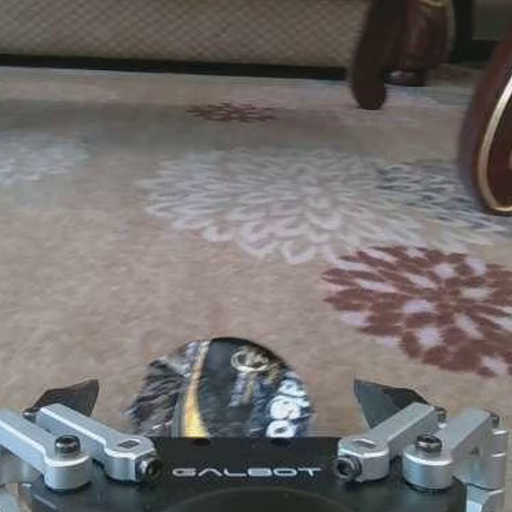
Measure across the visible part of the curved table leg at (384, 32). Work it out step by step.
Real size ≈ 8.4 cm
Edge pixels: (364, 27), (398, 37)
Size in the image = √((398 − 364)² + (37 − 27)²) = 35 px
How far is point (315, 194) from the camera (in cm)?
70.0
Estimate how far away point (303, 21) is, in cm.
160.1
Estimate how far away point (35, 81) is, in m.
1.49
